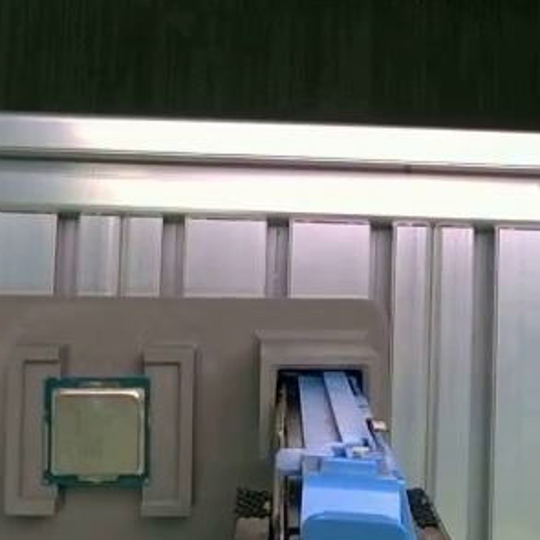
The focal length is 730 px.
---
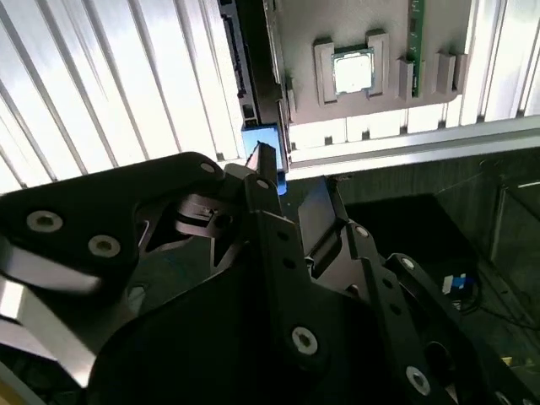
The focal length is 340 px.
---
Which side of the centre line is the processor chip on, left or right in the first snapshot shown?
left
